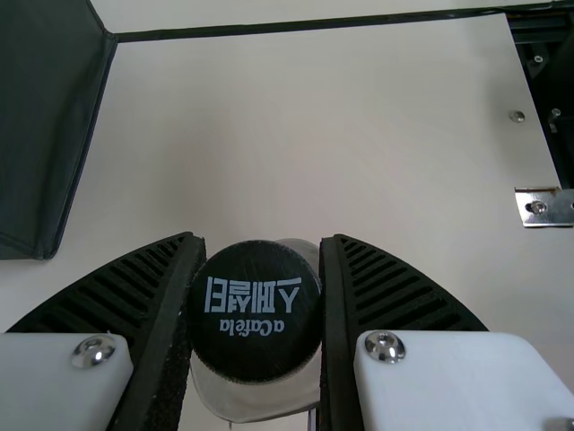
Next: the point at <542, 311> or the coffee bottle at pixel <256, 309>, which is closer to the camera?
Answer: That would be the coffee bottle at pixel <256, 309>.
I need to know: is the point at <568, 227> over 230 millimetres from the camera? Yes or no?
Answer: Yes
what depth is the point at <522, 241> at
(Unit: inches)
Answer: It's about 11.4 inches away.
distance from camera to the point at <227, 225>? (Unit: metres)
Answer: Its depth is about 0.317 metres.
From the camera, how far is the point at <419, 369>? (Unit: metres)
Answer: It's 0.064 metres away.
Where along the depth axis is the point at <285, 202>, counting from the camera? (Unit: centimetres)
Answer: Somewhere near 32.2 centimetres.
